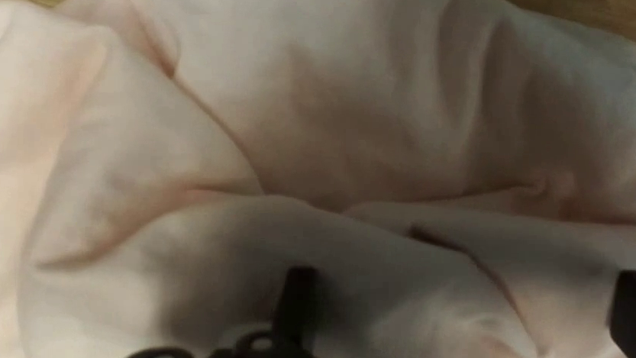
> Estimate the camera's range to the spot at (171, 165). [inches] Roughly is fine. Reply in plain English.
Measured from the camera, the spot at (171, 165) is 6 in away.
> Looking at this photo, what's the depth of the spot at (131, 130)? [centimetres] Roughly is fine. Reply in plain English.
The camera is separated from the spot at (131, 130) by 15 cm.
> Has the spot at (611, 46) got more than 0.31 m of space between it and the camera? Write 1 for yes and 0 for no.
0
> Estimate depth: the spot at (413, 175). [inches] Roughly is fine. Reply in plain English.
The spot at (413, 175) sits 7 in from the camera.
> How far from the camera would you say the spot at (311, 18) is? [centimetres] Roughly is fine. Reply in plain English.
The camera sees the spot at (311, 18) at a depth of 16 cm.
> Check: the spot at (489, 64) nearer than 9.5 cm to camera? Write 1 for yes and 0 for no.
0
